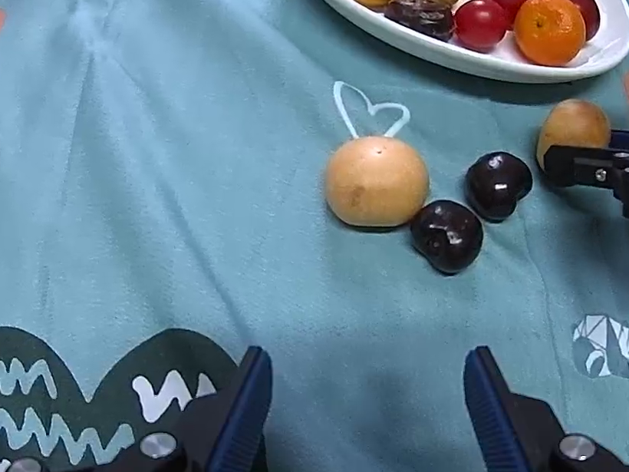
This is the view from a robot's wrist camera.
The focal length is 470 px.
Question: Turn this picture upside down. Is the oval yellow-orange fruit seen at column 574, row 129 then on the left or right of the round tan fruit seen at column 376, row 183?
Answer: Left.

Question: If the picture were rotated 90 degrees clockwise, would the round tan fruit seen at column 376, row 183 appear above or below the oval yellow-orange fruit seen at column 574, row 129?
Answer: Above.

